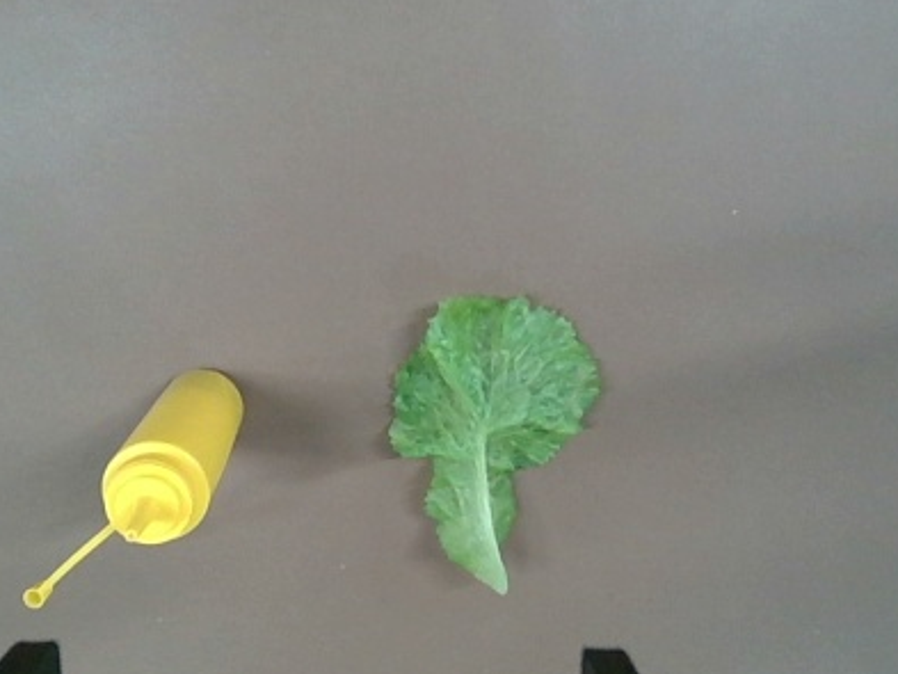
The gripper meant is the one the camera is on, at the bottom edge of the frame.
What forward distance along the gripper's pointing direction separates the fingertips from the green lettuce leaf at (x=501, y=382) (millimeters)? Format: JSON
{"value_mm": 346}
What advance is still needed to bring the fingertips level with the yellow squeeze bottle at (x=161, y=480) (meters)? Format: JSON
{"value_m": 0.21}
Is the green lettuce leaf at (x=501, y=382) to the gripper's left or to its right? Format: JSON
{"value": "right"}
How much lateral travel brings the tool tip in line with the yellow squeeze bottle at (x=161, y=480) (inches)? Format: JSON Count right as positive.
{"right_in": -3}
